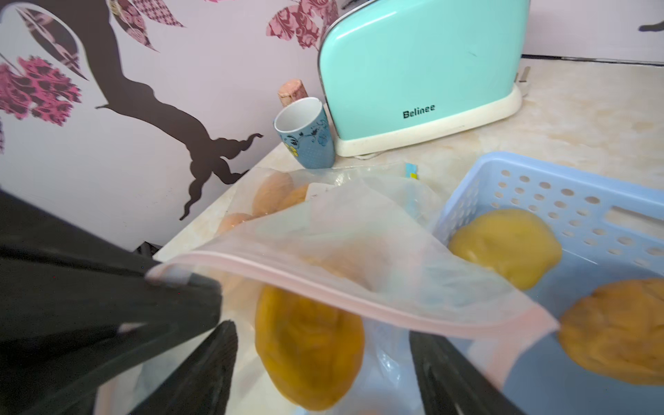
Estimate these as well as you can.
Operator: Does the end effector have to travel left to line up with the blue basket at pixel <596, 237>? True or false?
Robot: False.
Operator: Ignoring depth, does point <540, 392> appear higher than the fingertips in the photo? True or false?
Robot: False.
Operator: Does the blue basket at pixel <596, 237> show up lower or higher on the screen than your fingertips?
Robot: The blue basket at pixel <596, 237> is higher in the image.
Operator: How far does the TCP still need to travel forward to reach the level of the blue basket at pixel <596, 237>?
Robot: Looking down the gripper's axis, the fingertips are behind the blue basket at pixel <596, 237> by 4.1 in.
